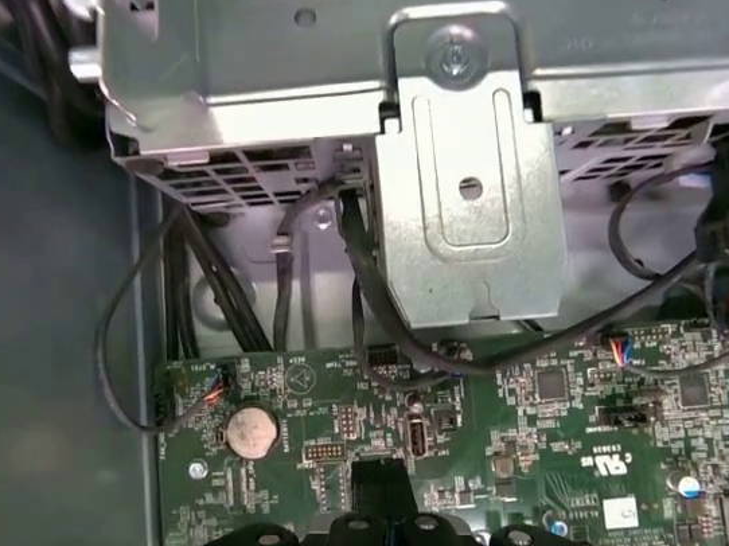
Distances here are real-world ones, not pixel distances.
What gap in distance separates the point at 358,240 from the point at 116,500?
0.126m

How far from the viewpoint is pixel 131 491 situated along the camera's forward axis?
196 mm

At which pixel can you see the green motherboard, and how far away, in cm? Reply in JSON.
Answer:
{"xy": [529, 404], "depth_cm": 22.0}

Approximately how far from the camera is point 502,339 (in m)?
0.222

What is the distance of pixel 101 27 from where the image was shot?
8.3cm

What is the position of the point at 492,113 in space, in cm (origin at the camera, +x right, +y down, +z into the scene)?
(3.5, -4.3, 14.4)

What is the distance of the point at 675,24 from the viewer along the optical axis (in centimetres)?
14.6

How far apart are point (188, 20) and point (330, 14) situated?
38mm

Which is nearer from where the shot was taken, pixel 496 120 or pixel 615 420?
pixel 496 120

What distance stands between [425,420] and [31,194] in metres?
0.161

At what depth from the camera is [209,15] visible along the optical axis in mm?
143

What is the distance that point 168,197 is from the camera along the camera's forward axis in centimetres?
21.1

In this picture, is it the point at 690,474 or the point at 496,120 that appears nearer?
the point at 496,120

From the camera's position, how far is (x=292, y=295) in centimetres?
23.6

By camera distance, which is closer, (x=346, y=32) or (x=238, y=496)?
(x=346, y=32)

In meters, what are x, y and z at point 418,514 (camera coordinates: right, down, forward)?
(0.012, 0.052, 0.115)

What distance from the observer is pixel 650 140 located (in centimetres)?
17.7

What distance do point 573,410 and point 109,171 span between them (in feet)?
0.672
